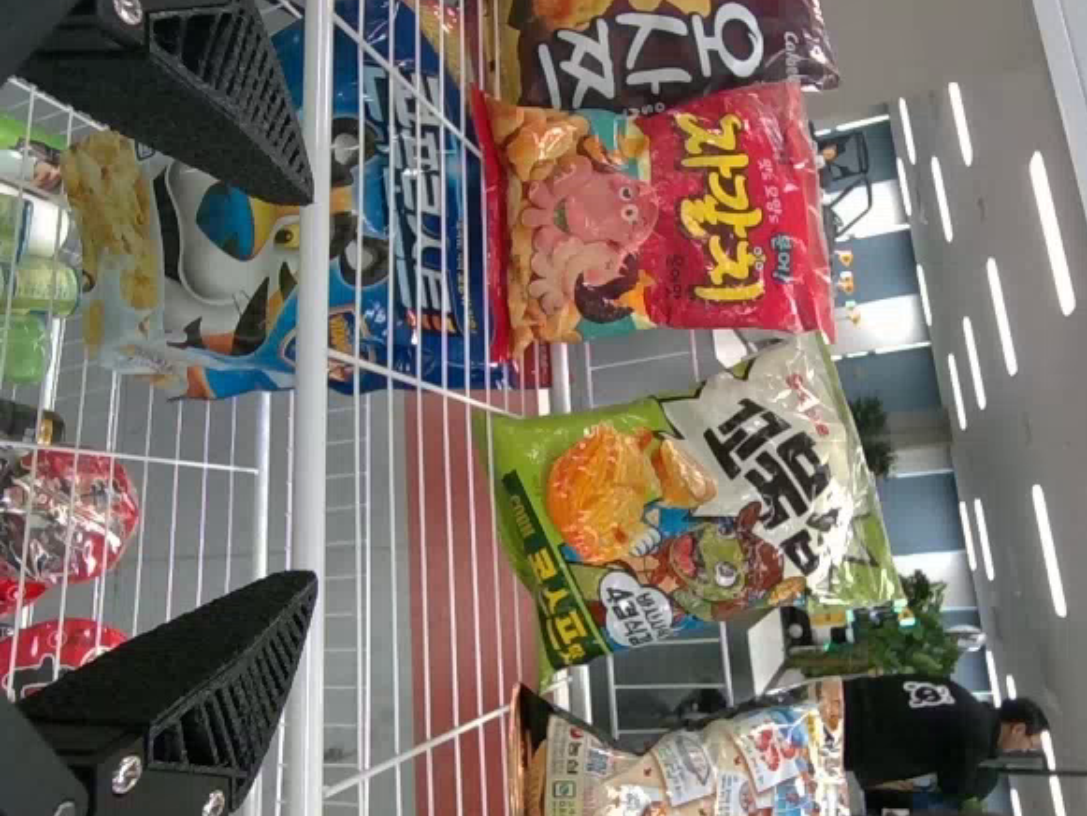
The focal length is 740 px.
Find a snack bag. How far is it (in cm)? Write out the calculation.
Location: (670, 219)
Endpoints: (489, 224), (818, 208)
Span in the image = √((818 - 489)² + (224 - 208)²) = 329 px
Physical span ≈ 20.5 cm
Distance from the camera = focal length · physical span / span in the image = 740 · 20.5 / 329 = 46.1 cm
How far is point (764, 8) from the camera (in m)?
0.492
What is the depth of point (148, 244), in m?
0.466
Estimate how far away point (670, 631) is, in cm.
40.0
